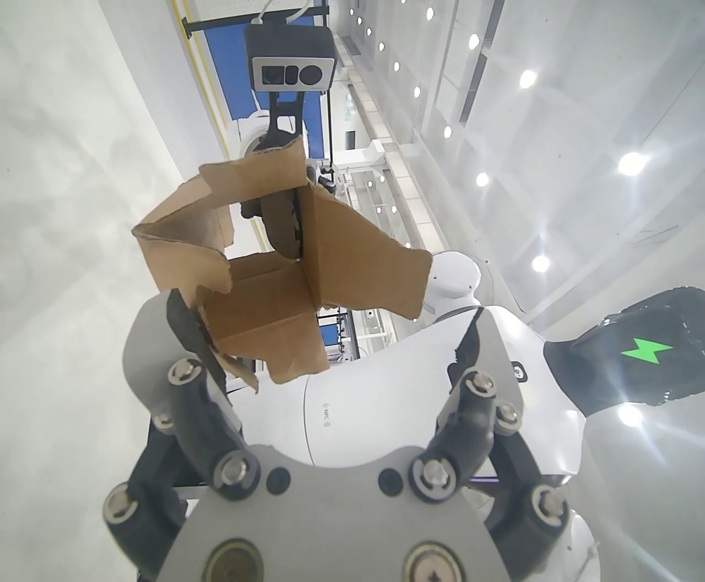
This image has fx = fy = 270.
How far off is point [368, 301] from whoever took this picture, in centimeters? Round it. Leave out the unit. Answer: 13
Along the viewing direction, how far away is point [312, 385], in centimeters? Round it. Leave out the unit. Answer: 50
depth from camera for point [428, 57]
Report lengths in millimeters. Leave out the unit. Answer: 4874
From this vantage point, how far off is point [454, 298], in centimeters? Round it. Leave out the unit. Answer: 55
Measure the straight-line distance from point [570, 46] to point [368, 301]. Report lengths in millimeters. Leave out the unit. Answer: 4886
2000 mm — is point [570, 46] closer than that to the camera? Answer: No
